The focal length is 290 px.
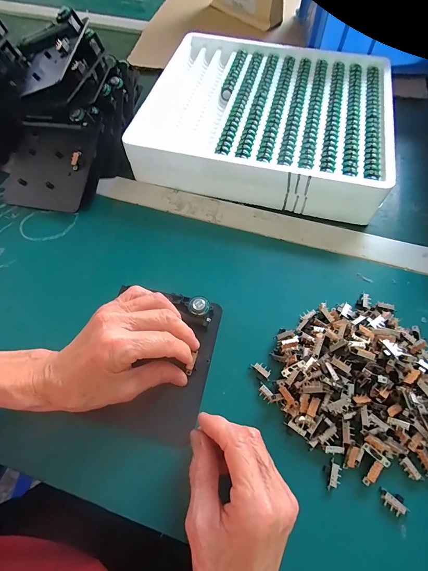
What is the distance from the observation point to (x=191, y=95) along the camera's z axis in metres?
0.407

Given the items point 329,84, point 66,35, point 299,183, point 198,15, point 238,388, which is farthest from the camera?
point 198,15

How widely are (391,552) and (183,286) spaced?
286 mm

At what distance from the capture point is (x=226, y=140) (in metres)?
0.366

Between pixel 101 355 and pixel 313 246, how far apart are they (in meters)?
0.262

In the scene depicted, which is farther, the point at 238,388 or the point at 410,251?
the point at 410,251

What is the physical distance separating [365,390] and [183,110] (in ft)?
1.283

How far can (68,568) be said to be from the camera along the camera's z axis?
0.995 ft

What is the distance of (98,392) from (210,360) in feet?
0.340

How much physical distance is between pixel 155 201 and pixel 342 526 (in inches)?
14.76

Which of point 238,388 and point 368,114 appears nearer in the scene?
point 238,388

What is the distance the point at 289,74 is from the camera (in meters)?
0.439

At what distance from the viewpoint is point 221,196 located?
38.3 centimetres

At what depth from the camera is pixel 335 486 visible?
229mm

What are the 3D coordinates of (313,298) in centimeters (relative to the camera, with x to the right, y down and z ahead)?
(10.7, 1.4, 31.5)

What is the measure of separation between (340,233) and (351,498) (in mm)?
265

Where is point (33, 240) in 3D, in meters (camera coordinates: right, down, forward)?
(-0.219, -0.055, 0.353)

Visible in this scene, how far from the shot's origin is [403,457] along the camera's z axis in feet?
0.778

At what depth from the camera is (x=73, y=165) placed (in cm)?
36.6

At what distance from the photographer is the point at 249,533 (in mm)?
167

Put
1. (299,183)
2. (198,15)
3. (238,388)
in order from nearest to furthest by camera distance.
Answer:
(238,388) → (299,183) → (198,15)

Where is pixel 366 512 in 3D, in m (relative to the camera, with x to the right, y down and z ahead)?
(0.118, 0.175, 0.225)

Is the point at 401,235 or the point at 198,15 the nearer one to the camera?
the point at 401,235
